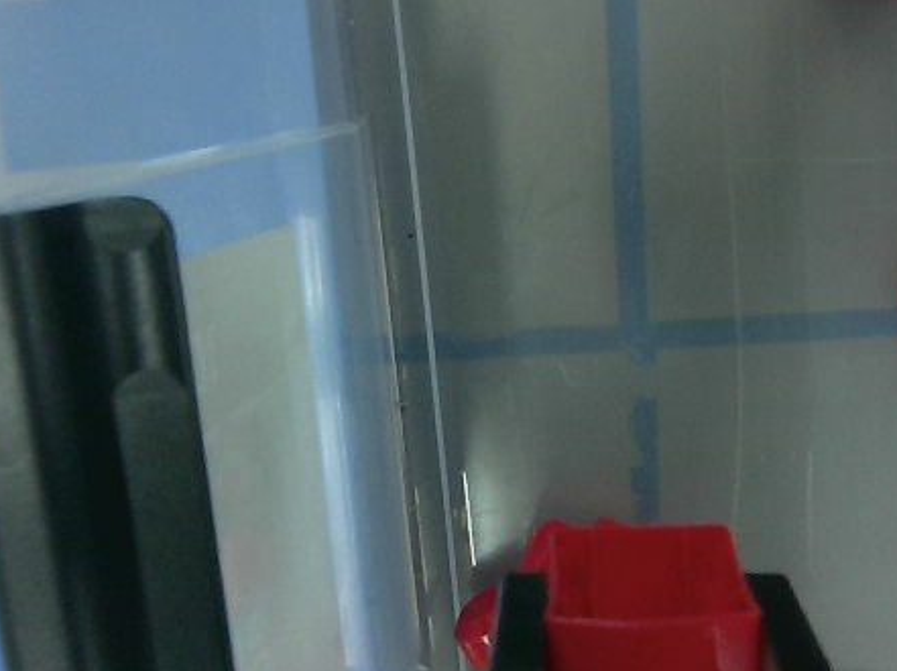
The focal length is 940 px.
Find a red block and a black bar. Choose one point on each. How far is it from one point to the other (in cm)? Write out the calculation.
Red block: at (645, 639), depth ≈ 13.0 cm
Black bar: at (55, 474), depth ≈ 14.6 cm
Offset in the image plane ≈ 9.2 cm
Depth offset = 14.6 − 13.0 = 1.6 cm
Distance = √(offset in the image plane² + depth offset²) = √(9.2² + 1.6²) = 9.3 cm
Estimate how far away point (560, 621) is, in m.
0.132
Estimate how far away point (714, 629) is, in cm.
13.0
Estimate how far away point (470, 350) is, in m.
0.316
